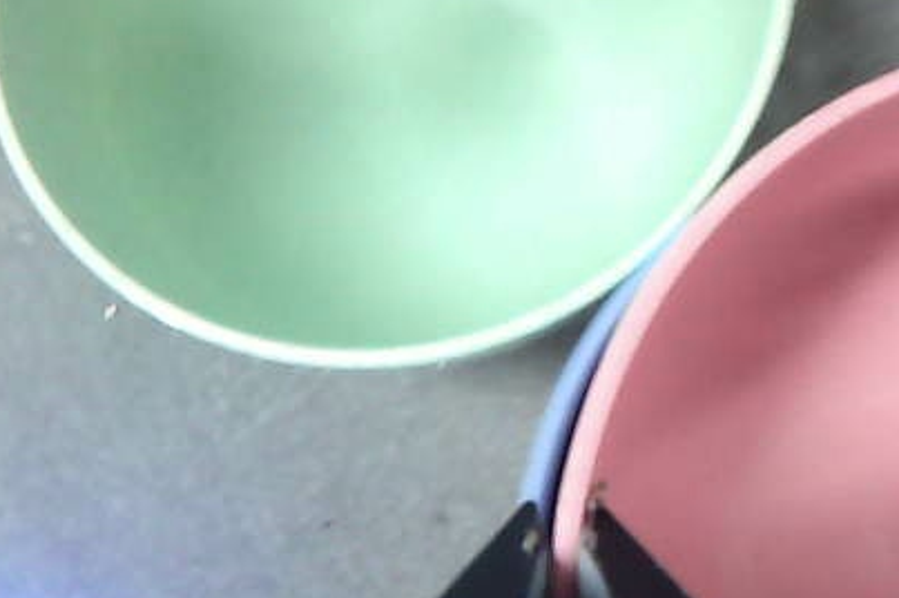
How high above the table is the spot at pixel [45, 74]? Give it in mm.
Around 62 millimetres

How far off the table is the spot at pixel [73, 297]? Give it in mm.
Around 0 millimetres

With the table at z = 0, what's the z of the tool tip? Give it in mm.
Around 98 millimetres

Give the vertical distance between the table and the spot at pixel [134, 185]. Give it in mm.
Around 50 millimetres

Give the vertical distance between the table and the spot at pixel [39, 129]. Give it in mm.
Around 67 millimetres

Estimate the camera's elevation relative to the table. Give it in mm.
Around 234 millimetres

